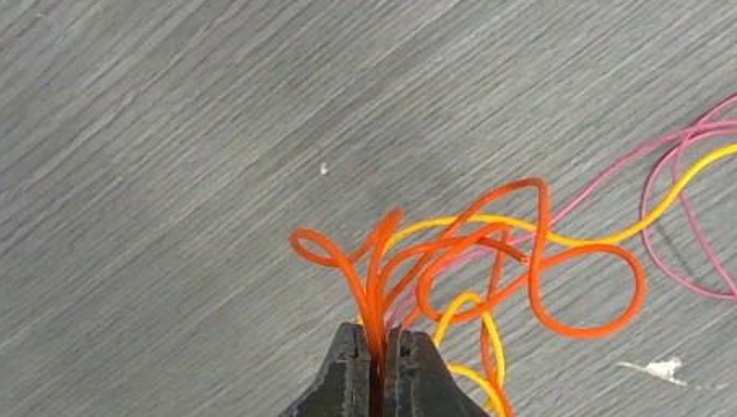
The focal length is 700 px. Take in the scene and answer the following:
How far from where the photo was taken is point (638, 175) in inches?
8.32

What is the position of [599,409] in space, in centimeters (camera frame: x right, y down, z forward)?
(7.7, 6.7, 22.7)

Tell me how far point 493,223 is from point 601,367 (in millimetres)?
63

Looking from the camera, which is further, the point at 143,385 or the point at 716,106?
the point at 143,385

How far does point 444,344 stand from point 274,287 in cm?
5.8

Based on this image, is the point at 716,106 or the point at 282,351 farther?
the point at 282,351

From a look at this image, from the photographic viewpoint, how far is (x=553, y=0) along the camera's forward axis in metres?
0.204

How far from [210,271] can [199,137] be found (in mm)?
42

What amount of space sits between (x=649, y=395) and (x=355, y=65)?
14.2cm

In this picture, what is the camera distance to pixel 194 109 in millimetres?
218

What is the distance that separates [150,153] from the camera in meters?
0.221

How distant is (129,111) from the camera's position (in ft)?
0.719

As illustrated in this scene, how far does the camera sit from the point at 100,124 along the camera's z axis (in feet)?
0.724

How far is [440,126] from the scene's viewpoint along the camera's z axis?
21.3cm

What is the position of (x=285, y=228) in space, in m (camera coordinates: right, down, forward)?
(-0.026, 0.007, 0.223)

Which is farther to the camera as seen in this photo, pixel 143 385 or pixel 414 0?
pixel 143 385

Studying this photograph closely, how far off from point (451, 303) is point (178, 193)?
0.093 m

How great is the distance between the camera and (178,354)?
234 millimetres

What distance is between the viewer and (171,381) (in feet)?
0.774

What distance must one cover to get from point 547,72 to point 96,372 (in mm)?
175

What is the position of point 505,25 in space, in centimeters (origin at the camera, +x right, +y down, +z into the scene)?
(4.0, -5.3, 20.6)
